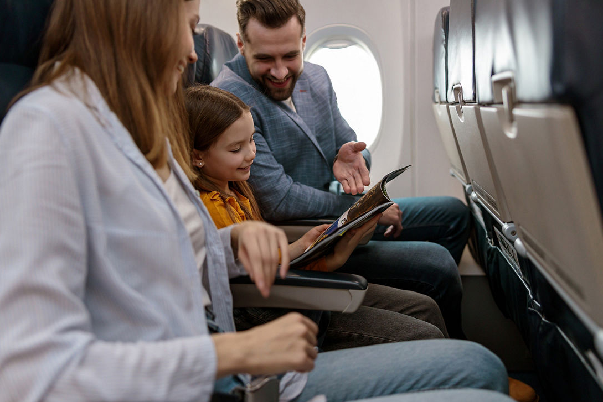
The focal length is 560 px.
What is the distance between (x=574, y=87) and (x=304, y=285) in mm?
899

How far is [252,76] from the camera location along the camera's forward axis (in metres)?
2.32

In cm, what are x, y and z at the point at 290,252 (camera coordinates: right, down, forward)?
(-3, 17, 183)

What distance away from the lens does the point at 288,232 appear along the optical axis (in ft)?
7.50

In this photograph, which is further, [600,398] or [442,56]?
[442,56]

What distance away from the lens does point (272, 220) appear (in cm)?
228

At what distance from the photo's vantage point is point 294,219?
2294mm

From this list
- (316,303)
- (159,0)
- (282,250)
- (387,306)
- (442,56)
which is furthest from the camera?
(442,56)

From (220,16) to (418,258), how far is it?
8.29ft

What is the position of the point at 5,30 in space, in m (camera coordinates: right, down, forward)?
(-0.56, -0.32, 1.06)

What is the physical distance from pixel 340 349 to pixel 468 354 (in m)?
0.45

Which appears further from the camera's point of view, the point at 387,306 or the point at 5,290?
the point at 387,306

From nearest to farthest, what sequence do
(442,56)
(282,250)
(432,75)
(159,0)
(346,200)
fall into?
(159,0), (282,250), (346,200), (442,56), (432,75)

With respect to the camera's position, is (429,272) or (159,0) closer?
(159,0)

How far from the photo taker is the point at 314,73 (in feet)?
8.93

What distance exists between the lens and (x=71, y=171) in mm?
819

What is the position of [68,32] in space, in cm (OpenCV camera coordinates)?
(-42, -31, 102)

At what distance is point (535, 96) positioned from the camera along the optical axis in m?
0.82

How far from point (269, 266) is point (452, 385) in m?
0.47

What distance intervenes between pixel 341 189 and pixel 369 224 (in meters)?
0.75

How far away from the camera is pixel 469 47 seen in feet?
5.54

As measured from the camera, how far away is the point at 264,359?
2.92 ft

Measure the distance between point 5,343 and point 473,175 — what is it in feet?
5.71
